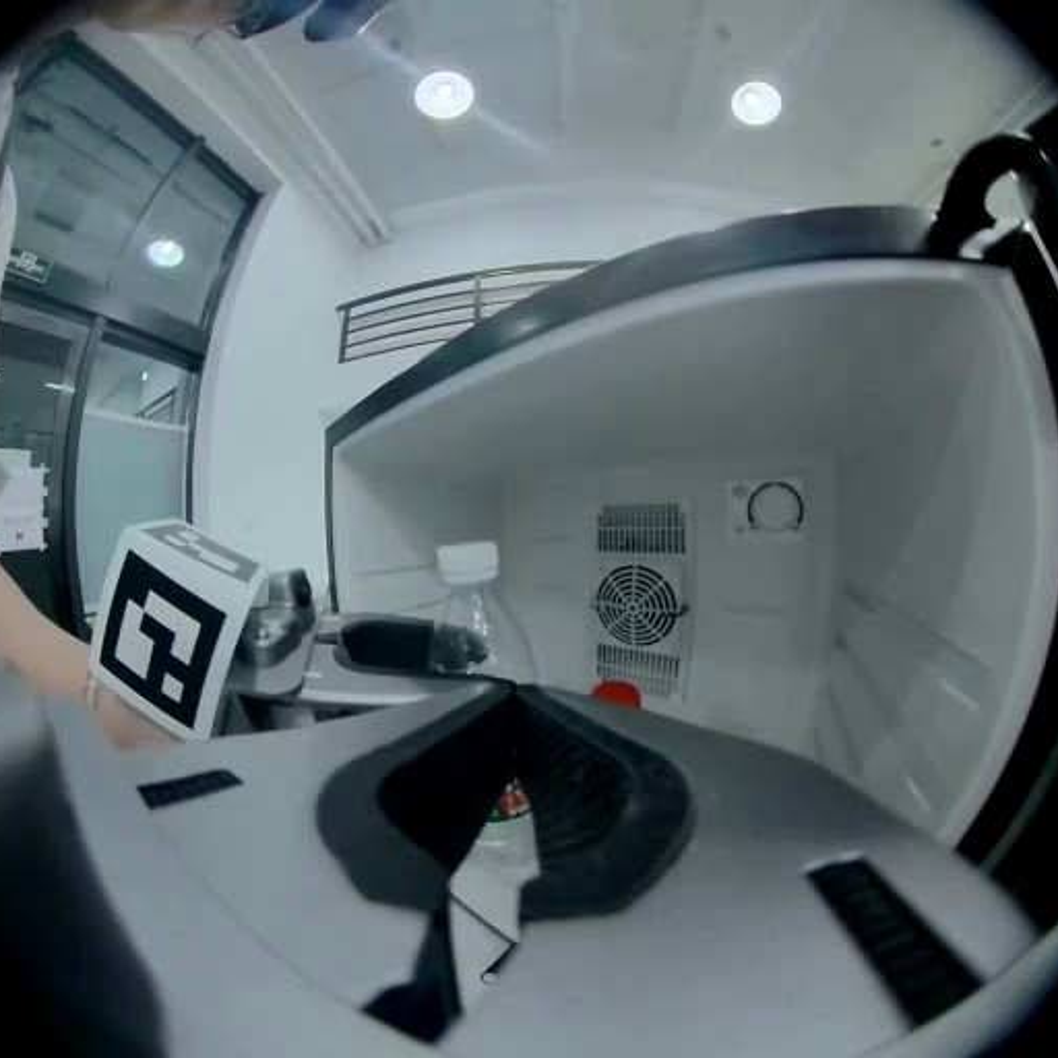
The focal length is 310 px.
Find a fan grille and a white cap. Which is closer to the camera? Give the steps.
Fan grille: at (637, 608), depth ≈ 28.4 cm
White cap: at (463, 563), depth ≈ 15.8 cm
Comparison: 15.8 < 28.4
Closer to the camera: white cap
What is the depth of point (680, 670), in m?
0.269
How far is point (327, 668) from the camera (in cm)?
12.2
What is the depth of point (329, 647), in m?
0.140
